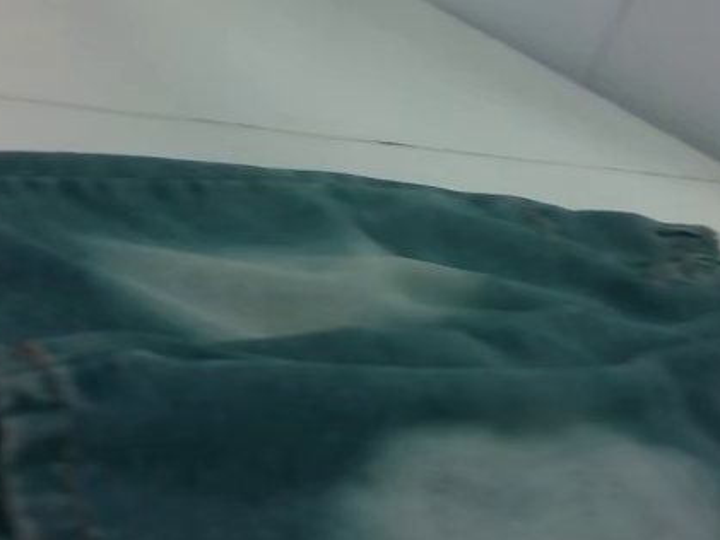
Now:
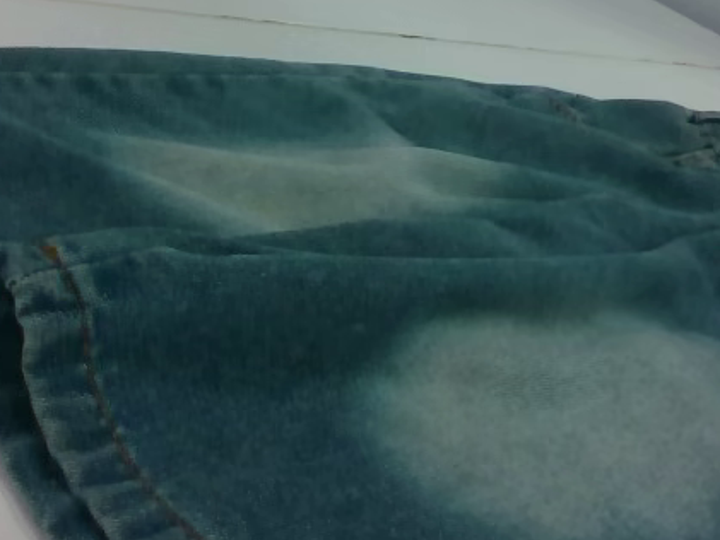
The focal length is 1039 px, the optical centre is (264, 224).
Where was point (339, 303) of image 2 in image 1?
[313, 411]
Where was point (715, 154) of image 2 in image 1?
[684, 267]
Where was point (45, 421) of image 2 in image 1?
[22, 521]
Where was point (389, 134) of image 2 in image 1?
[365, 241]
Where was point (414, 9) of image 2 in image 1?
[393, 119]
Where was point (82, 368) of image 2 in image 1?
[60, 469]
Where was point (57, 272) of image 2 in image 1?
[37, 374]
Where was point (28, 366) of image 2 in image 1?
[6, 467]
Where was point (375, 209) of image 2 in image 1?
[351, 316]
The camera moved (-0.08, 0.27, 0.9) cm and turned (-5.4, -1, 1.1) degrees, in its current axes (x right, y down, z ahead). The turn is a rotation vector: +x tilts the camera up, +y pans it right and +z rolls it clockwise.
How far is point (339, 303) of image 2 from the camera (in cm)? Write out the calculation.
Same point in image 1: (313, 411)
Lens distortion: small
Corrected for the turn = (313, 411) rotated by (5.4, 1, -1.1) degrees = (333, 310)
Parallax in y = 310 - 303 = 7 px, too small to triangulate
Estimated depth ≈ 29.5 cm
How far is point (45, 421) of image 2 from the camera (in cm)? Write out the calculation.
Same point in image 1: (22, 521)
Lens distortion: small
Corrected for the turn = (22, 521) rotated by (5.4, 1, -1.1) degrees = (51, 421)
Parallax in x = 51 - 45 = 6 px, too small to triangulate
Estimated depth ≈ 24.3 cm
